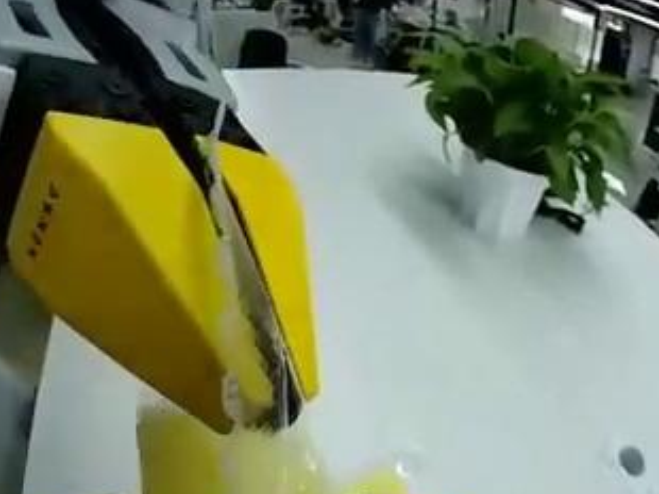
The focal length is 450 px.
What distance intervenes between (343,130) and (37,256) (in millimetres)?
1055

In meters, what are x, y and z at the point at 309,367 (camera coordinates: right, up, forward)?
(-0.003, -0.017, 0.064)

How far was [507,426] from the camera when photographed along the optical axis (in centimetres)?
40.4

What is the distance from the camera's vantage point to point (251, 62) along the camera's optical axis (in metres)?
2.415

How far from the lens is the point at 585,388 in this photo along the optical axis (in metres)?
0.459

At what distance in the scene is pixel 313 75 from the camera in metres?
1.624

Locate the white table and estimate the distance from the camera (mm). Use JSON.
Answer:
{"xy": [494, 356], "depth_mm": 488}

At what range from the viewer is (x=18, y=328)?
1.386 meters

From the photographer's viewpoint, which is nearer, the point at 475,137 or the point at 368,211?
the point at 475,137

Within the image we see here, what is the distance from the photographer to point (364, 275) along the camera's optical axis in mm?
585

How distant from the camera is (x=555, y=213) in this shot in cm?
80.5

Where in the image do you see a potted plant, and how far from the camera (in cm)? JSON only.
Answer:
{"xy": [517, 122], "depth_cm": 55.2}

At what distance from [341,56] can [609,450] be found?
542.2 centimetres

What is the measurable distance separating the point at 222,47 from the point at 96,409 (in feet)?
8.653

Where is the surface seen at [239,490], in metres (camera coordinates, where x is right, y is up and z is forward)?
(-0.012, -0.036, 0.058)

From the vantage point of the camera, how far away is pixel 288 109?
1.190 metres

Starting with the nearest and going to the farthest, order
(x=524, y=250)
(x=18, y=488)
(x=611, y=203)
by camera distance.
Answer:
(x=18, y=488)
(x=524, y=250)
(x=611, y=203)

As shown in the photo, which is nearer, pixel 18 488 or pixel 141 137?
pixel 141 137

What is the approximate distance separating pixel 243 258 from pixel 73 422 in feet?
1.279
